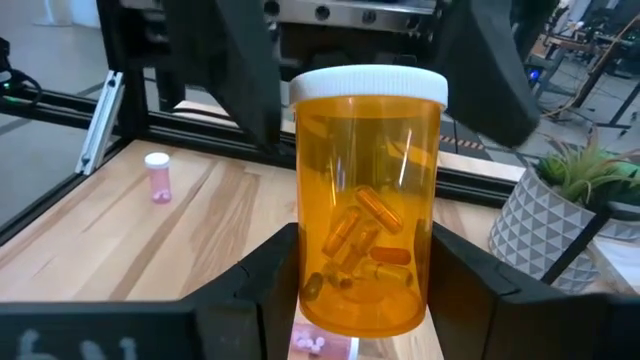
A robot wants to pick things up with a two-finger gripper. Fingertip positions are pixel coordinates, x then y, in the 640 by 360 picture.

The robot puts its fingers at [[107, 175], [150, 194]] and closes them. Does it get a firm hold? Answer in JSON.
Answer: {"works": false, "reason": "slips"}

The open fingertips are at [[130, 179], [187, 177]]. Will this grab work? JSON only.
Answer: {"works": true}

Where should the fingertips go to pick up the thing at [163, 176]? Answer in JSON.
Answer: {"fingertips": [[136, 181], [181, 177]]}

